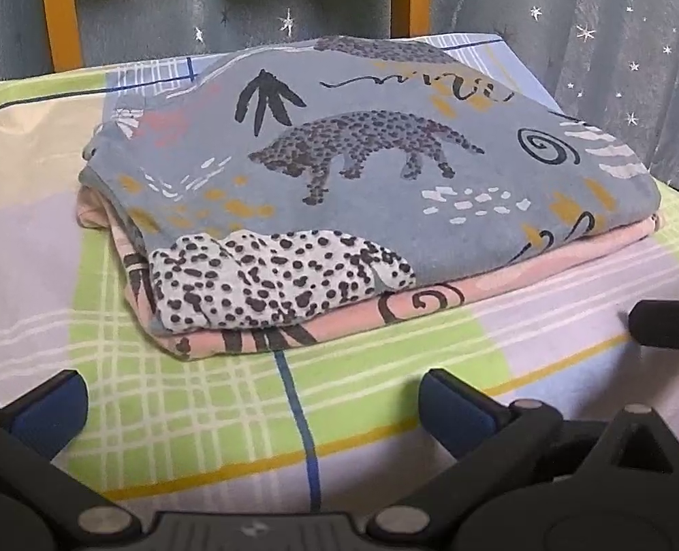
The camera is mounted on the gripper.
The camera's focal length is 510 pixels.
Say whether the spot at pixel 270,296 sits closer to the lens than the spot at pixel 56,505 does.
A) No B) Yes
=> A) No
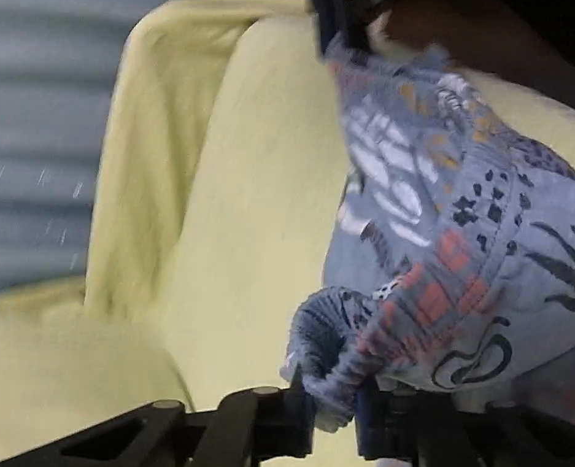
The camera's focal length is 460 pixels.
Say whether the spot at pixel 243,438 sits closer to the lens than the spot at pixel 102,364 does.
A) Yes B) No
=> A) Yes
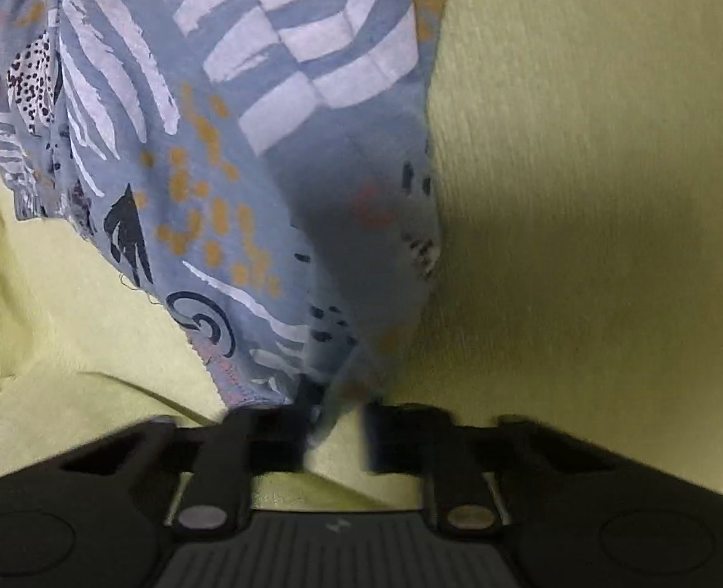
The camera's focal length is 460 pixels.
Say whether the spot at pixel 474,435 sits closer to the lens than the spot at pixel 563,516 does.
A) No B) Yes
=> A) No
